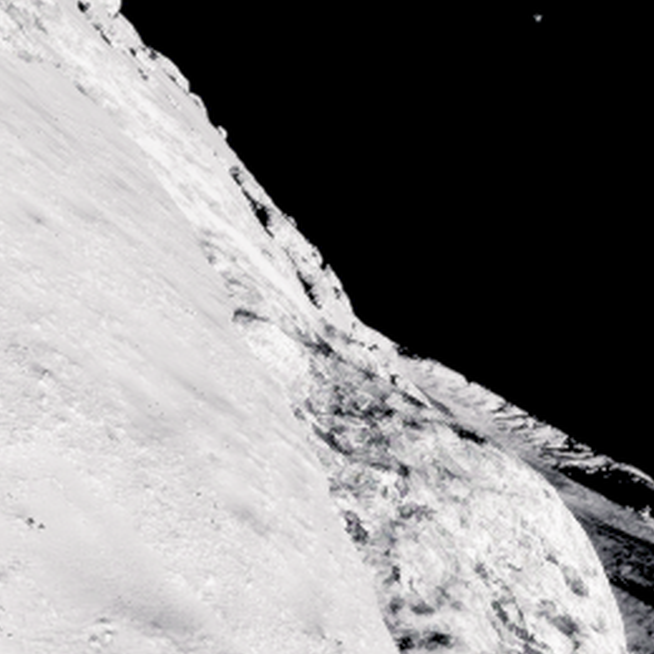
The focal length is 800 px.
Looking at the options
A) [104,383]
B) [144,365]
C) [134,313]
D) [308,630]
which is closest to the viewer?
[308,630]

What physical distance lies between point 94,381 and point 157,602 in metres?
2.54

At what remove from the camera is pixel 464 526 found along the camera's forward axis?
38.0 ft

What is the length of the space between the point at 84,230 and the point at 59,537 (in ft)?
19.3

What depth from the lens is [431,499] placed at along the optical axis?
1147 centimetres

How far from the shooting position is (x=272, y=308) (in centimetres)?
1437

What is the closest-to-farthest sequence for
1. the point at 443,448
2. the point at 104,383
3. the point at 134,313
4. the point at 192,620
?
the point at 192,620 < the point at 104,383 < the point at 134,313 < the point at 443,448

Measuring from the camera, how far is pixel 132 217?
12.3m

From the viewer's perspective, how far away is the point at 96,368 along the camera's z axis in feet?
24.1

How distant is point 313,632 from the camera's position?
6796 mm

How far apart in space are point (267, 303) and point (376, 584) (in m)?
6.43

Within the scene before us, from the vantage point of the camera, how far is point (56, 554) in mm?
4772

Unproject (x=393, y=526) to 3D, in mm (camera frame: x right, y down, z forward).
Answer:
(831, 2651, 10388)

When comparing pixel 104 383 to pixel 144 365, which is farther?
pixel 144 365

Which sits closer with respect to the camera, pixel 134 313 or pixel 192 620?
pixel 192 620

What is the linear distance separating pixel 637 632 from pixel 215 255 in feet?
199

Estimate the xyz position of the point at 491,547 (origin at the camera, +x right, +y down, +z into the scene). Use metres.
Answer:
(2.36, 3.29, 11.84)

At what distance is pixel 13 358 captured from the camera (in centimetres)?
629

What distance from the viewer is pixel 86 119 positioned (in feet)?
48.1

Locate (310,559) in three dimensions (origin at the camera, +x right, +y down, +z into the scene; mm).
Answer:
(-183, 2399, 7978)

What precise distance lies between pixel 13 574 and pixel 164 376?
168 inches

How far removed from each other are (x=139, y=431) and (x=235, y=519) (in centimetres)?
118

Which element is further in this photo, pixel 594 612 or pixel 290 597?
pixel 594 612
